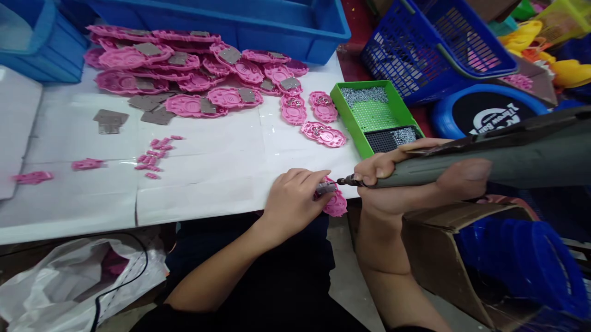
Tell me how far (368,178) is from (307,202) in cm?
8.8

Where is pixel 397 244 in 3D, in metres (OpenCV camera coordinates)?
(0.163, 0.156, 0.220)

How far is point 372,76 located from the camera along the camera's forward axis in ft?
1.209

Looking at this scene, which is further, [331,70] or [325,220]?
[325,220]

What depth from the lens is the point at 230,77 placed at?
28.1 centimetres

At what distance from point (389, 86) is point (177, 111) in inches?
17.39

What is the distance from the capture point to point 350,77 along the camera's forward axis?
35.7cm

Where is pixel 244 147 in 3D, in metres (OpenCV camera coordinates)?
(-0.080, -0.045, 0.262)

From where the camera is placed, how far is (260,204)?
240mm

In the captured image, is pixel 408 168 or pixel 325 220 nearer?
pixel 408 168

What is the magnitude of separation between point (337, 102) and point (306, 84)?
91 millimetres

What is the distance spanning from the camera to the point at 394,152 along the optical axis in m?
0.142

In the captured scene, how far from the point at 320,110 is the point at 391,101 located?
0.178m

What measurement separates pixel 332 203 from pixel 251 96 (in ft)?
0.987

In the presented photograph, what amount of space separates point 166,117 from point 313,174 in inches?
10.84

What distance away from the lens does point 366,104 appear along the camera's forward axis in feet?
1.087

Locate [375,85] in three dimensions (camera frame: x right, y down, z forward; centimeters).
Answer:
(19.5, -24.1, 32.9)

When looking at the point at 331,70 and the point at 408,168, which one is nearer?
the point at 408,168

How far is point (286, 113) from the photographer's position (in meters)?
0.287

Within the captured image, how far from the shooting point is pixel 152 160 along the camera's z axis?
8.80 inches

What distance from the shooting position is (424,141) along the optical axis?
0.125 metres

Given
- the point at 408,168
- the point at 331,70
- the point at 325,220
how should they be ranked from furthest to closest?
the point at 325,220 → the point at 331,70 → the point at 408,168

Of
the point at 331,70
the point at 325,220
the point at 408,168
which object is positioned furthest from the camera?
the point at 325,220
